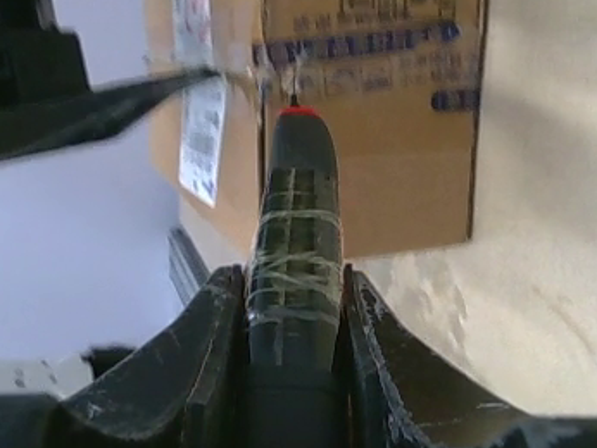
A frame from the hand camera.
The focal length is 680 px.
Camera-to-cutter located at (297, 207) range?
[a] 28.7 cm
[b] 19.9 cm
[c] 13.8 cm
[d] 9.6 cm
c
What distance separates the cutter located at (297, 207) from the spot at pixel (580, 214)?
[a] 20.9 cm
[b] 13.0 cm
b
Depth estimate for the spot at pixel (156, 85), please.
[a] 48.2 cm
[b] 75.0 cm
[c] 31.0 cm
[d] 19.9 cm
c
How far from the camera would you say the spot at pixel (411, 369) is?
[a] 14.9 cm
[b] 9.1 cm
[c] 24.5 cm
b
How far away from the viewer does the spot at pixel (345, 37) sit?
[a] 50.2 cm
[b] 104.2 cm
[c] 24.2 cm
c
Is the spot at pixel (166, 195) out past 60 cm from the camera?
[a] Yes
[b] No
a
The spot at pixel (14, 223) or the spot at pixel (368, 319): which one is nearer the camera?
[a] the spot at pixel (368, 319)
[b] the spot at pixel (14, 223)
a
